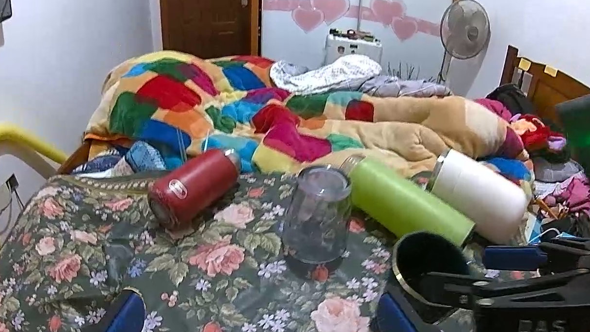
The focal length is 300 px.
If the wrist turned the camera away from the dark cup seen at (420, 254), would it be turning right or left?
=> left
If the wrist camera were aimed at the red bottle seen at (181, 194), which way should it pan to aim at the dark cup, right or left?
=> right
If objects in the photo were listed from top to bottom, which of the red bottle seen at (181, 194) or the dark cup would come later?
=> the dark cup
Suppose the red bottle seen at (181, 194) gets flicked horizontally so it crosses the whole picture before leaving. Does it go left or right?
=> right
